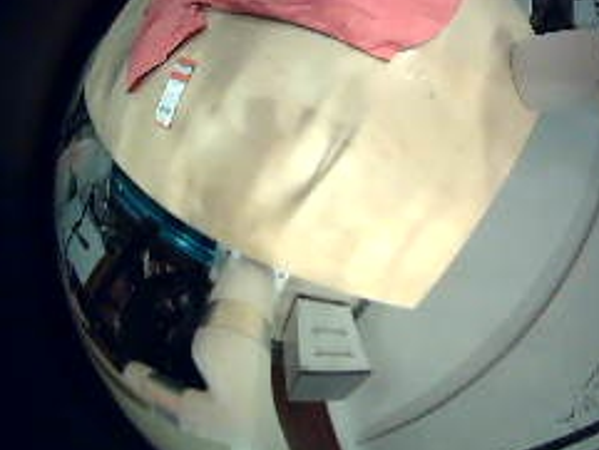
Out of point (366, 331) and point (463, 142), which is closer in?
point (463, 142)
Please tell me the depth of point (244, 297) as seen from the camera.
256 mm
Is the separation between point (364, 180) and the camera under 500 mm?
yep
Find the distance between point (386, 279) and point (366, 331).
995 mm
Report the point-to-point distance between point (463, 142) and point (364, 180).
186 mm
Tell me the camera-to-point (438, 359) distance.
558 mm
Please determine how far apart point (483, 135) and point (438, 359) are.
889 mm
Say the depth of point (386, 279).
320 mm
